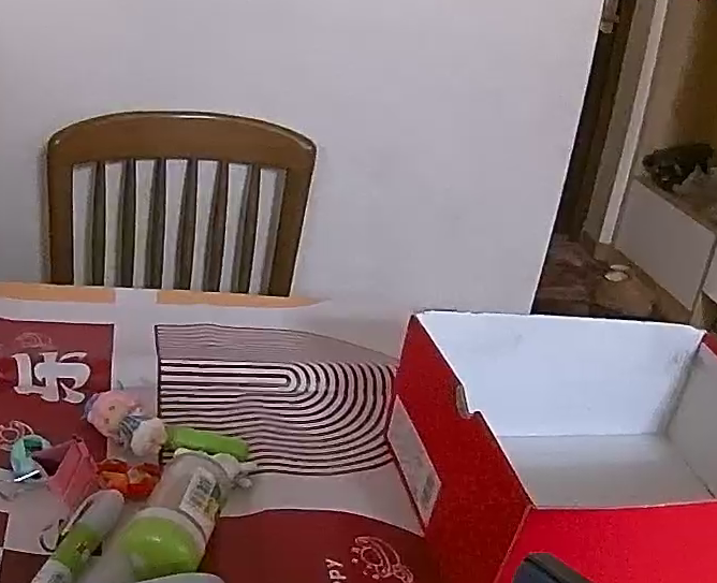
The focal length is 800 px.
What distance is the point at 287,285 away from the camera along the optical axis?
1.483 metres

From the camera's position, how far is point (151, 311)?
0.742m

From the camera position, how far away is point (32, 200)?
133.9 centimetres

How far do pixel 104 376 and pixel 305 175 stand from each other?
840mm

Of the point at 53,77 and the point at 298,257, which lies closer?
the point at 53,77

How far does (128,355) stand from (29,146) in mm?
820

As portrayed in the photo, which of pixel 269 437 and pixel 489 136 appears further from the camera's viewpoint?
pixel 489 136

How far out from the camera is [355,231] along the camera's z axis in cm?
152.9

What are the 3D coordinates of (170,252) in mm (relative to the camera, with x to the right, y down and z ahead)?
(-341, -73, 1435)

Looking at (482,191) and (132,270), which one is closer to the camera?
(132,270)

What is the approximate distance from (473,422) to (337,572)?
0.408ft

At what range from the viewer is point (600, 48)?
3.220 m

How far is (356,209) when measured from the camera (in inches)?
59.42

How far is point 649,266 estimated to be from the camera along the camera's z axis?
317.1cm

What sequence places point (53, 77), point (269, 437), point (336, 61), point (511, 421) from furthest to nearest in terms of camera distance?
point (336, 61) > point (53, 77) > point (511, 421) > point (269, 437)

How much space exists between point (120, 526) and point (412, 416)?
217 millimetres

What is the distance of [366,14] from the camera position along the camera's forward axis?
135.4 cm

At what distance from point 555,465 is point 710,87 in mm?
3069

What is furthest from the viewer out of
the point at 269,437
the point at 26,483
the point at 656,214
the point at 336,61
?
the point at 656,214

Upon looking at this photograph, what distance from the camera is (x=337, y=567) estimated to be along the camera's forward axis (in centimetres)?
47.8

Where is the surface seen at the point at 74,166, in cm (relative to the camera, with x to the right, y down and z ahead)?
(-45.9, -21.1, 125.1)

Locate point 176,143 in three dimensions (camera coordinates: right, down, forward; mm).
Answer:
(-303, -255, 1326)

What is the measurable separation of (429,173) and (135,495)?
1108mm
